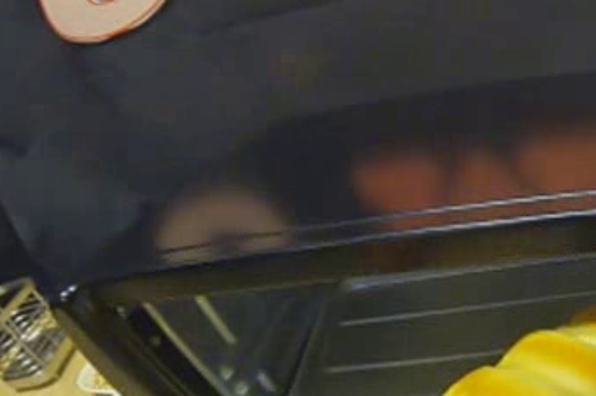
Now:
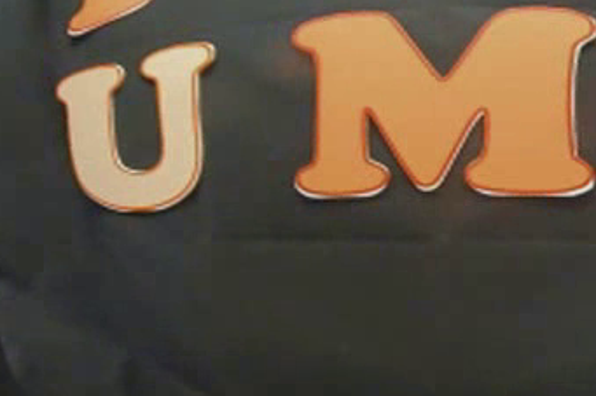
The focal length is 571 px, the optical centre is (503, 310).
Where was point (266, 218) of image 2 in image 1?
[250, 3]
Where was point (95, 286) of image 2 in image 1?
[87, 118]
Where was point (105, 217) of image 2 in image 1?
[86, 53]
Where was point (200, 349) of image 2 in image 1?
[203, 147]
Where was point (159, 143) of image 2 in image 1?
out of view
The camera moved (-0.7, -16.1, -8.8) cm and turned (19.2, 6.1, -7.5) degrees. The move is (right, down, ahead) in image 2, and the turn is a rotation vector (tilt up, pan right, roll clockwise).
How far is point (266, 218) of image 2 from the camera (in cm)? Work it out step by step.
In image 1: (250, 3)
Lens distortion: too large to triangulate
Depth ≈ 73.8 cm
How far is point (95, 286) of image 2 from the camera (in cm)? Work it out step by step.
In image 1: (87, 118)
Lens distortion: too large to triangulate
Depth ≈ 78.9 cm
